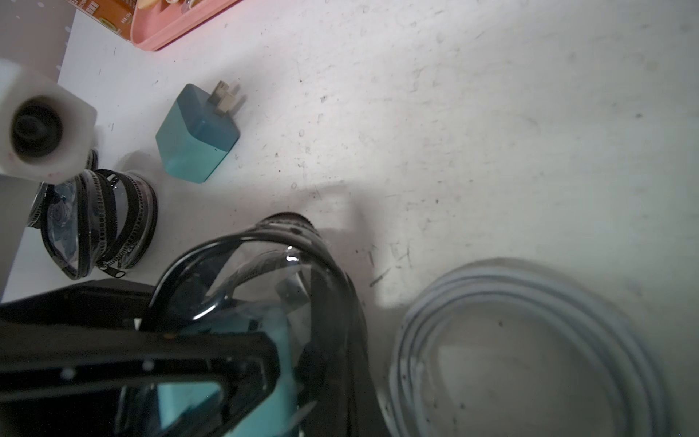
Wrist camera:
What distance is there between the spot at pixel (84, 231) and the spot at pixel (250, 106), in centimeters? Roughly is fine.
The distance is about 13 cm.
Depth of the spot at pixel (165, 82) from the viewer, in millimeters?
233 mm.
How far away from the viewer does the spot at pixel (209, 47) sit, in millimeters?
Close to 206 mm.
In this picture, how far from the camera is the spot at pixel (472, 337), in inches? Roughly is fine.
I'd say 3 in.
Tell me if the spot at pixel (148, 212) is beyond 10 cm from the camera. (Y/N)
Y.
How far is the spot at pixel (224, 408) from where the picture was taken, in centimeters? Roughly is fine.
The spot at pixel (224, 408) sits about 8 cm away.
